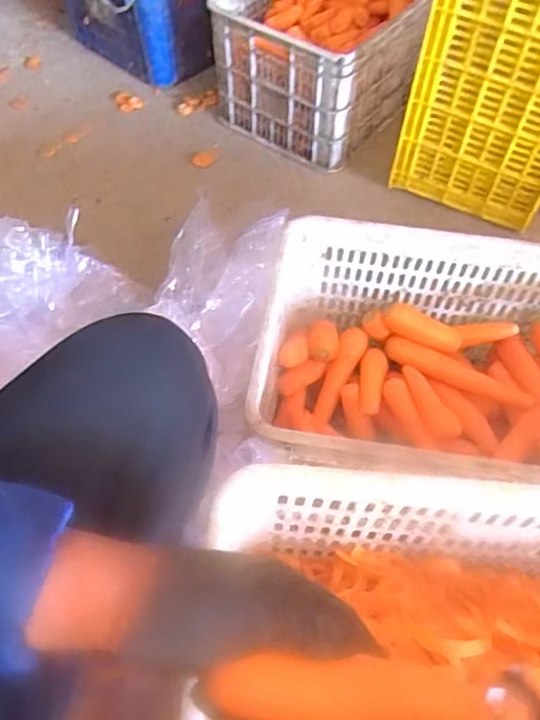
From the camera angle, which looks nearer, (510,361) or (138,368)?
(138,368)

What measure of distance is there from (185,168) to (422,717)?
1.071 m

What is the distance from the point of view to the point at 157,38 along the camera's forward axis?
1291mm

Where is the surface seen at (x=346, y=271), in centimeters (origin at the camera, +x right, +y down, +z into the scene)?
(11.5, -13.3, 89.1)

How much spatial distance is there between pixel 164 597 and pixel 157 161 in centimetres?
109.9

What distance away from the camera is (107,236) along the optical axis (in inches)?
49.21

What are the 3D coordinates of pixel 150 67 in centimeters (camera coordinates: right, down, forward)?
(-28.7, -70.0, 141.6)

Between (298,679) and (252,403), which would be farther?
(252,403)

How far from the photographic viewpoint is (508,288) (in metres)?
0.873

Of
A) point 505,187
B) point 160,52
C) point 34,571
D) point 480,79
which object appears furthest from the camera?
point 160,52

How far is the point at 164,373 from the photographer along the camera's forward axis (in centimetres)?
48.6

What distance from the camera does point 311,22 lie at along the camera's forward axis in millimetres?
1274

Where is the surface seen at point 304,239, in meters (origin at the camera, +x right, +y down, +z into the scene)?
(0.050, -0.172, 0.846)

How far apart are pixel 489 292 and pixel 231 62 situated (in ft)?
2.505

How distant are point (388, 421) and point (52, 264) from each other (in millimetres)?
524

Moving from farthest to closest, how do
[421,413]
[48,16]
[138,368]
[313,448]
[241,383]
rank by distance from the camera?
[48,16] → [421,413] → [241,383] → [313,448] → [138,368]

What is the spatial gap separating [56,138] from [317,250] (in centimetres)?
84.7

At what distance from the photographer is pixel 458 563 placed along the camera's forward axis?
706 millimetres

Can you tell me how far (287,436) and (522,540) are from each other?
11.17 inches

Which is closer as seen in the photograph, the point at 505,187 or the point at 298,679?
the point at 298,679

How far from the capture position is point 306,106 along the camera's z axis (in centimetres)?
122.4

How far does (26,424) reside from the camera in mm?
450

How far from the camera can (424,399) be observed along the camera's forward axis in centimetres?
88.0
